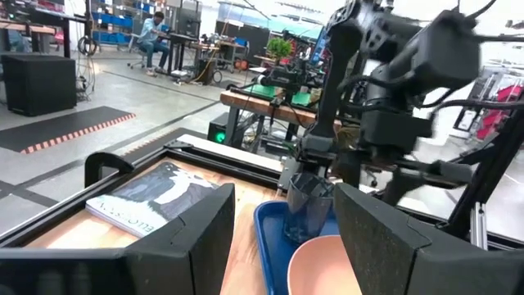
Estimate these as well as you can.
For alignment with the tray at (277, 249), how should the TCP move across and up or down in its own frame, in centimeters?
right 1.2, down 26.2

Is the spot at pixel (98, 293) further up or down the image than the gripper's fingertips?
down

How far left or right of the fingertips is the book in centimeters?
left 22.9

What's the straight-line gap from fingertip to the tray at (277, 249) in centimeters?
37.9

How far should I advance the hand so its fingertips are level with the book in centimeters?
31.6

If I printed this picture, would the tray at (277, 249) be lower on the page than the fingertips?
yes

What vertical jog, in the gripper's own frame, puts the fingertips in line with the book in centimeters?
down 20.1

